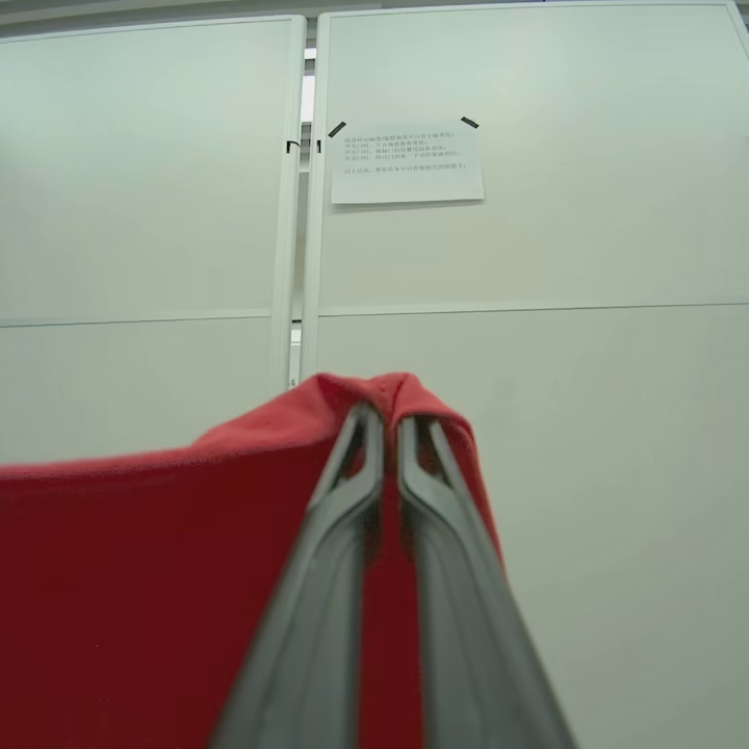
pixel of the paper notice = x=406, y=165
